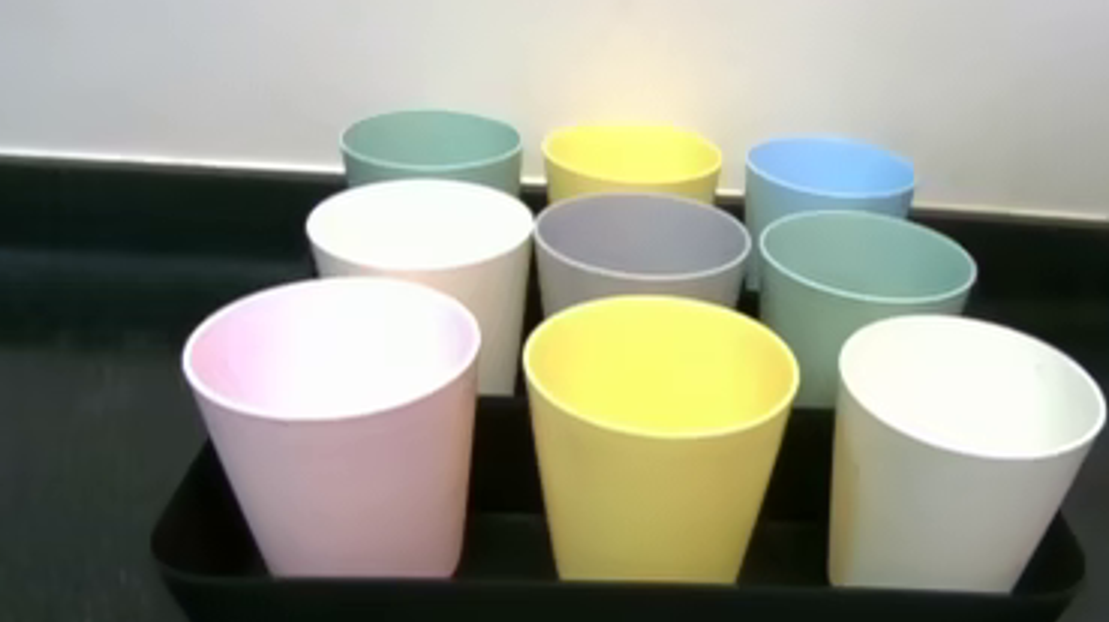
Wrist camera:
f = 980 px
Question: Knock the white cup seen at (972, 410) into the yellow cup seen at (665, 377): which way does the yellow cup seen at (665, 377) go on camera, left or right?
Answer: Left

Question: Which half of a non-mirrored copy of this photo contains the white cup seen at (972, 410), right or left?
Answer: Right

